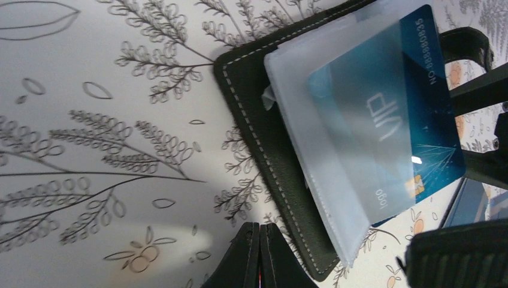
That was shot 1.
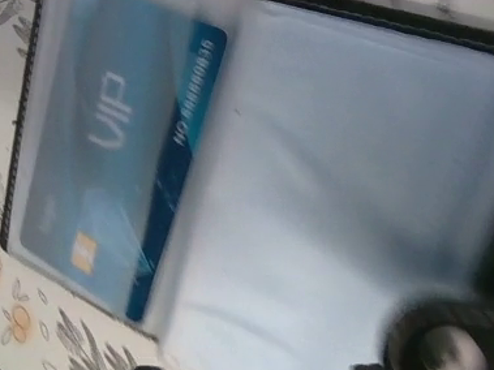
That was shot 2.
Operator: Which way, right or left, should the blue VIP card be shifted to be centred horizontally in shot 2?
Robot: right
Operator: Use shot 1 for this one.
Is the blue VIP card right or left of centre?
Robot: right
